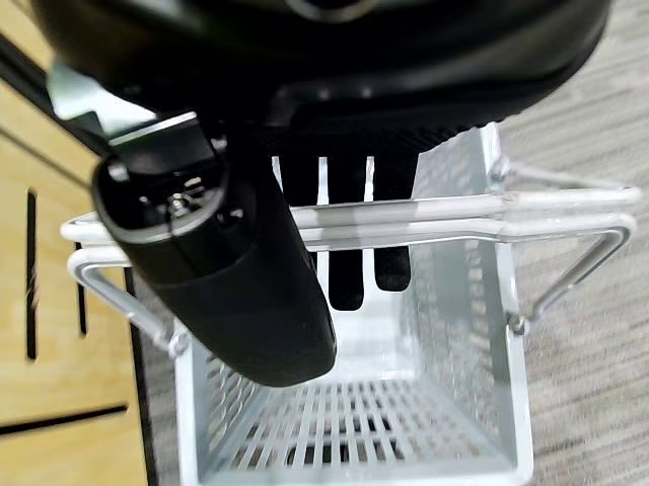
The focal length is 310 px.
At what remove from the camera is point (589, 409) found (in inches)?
20.62

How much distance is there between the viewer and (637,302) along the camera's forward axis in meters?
0.562

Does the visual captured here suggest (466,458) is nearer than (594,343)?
Yes

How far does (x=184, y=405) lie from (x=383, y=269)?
0.183m

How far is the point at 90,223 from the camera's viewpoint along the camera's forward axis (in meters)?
0.119

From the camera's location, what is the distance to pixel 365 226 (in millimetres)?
114

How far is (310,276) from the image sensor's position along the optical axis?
0.275 feet

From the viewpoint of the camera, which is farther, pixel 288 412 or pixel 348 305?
pixel 288 412

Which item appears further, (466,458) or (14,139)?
(14,139)

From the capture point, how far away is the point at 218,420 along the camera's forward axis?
0.248 metres

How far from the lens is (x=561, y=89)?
734 mm

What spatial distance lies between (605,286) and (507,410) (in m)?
0.526

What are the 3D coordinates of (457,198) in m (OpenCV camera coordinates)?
(0.050, -0.020, 0.112)

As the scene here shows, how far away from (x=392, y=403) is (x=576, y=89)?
86.2 centimetres

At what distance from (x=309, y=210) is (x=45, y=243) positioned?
599 mm

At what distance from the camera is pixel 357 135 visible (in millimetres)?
65

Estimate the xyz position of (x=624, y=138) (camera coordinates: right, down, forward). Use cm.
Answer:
(66.7, -25.4, 66.7)

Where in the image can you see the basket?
(455, 334)
